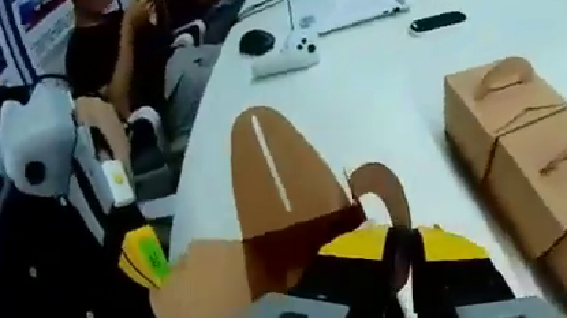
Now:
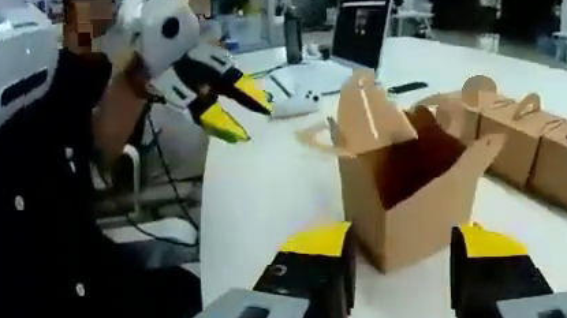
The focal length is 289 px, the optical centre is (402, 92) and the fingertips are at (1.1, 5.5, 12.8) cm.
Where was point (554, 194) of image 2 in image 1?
out of view
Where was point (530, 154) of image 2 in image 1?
[552, 237]
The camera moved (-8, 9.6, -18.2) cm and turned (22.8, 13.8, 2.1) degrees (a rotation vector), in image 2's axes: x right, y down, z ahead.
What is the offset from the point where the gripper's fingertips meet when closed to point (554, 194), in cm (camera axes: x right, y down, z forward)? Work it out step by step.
Same point in image 1: out of view, so can't triangulate
Depth ≈ 30.8 cm
Right of the camera ≈ 18.9 cm
Down from the camera ≈ 12.8 cm
From the fingertips = (right, down, depth) - fingertips = (18.9, 12.8, 30.8) - (1.1, 5.5, 12.8) = (17.8, 7.3, 18.0) cm
Between the fingers? no
